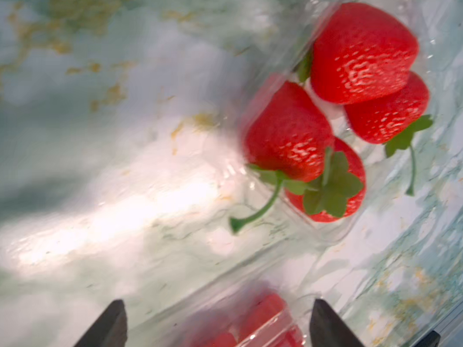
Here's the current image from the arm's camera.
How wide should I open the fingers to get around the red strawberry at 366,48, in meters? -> 0.042
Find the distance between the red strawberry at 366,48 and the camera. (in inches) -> 4.7
